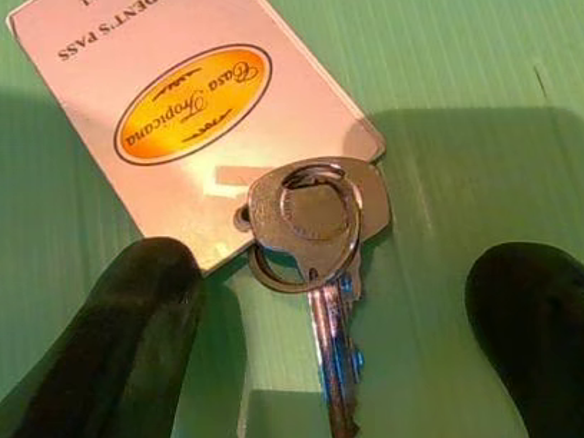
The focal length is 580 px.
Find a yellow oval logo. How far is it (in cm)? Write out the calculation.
Location: (181, 95)
Edge pixels: (118, 154), (268, 54)
Apparent size = √((268 − 118)² + (154 − 54)²) = 180 px
Real size ≈ 3.7 cm
Distance = focal length × real size ÷ apparent size = 580 × 3.7 ÷ 180 = 11.9 cm
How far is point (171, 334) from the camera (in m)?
0.085
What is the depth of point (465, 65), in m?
0.119
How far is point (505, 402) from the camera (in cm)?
10.0
